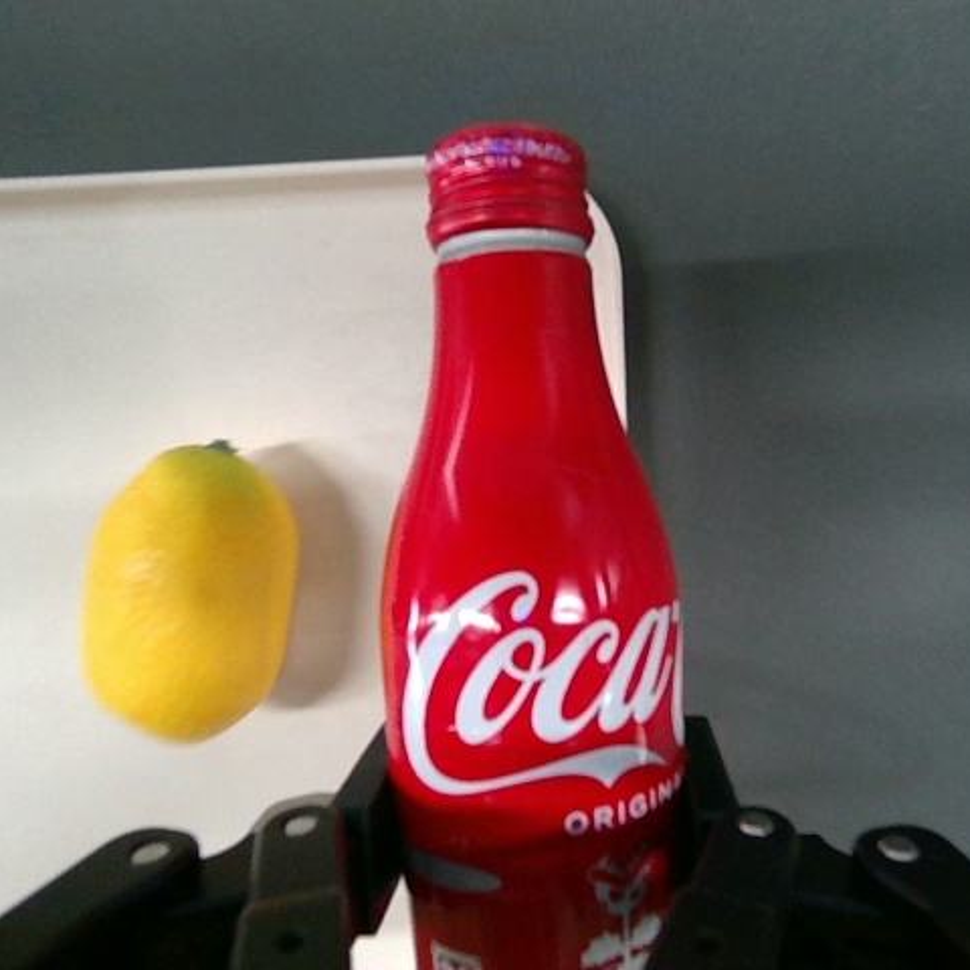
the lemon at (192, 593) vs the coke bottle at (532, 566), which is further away The lemon.
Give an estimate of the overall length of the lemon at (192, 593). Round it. 8cm.
